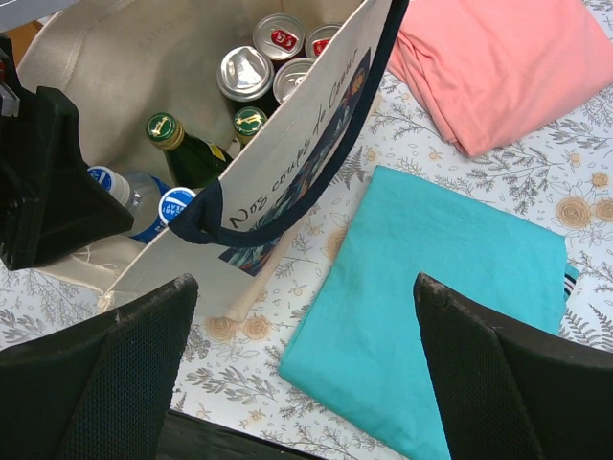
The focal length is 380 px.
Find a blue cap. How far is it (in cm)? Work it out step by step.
Position in the image: (175, 200)
Edges: (160, 215), (187, 188)
Size in pixels = √((187 - 160)² + (215 - 188)²) = 38 px
Actual size ≈ 2.6 cm
Depth = focal length × actual size / size in pixels = 380 × 2.6 / 38 = 26.0 cm
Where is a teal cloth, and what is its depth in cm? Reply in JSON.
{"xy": [354, 354], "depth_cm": 40.5}
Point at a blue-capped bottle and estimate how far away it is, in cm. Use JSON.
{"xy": [137, 191], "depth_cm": 30.2}
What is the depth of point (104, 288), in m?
0.218
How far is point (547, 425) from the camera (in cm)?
6.5
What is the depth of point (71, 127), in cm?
18.1
